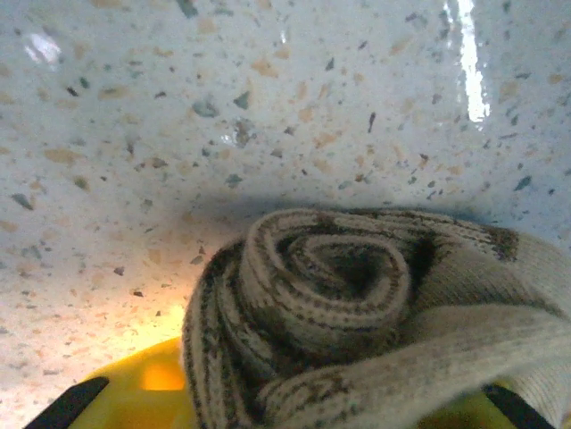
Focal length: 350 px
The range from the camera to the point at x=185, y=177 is 6.4cm.
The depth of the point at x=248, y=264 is 6.3cm.
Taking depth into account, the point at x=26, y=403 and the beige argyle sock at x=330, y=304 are 10.0cm apart.
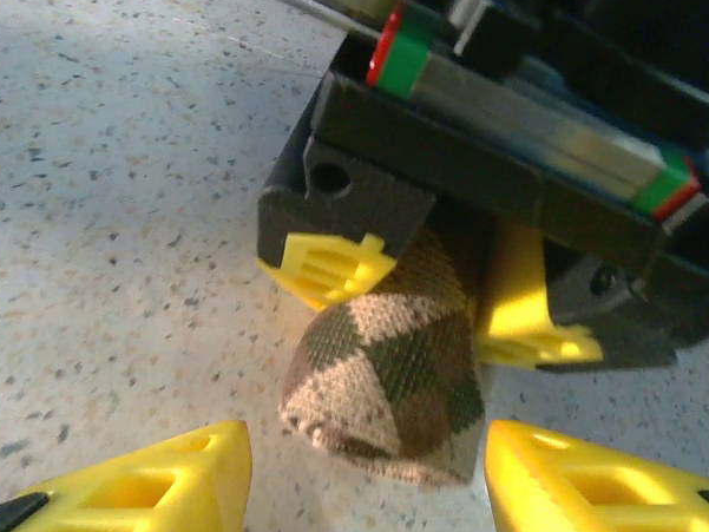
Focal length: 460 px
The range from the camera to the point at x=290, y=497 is 12.0cm.
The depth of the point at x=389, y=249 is 7.6cm.
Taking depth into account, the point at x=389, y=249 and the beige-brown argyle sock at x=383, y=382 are 3.2cm apart.
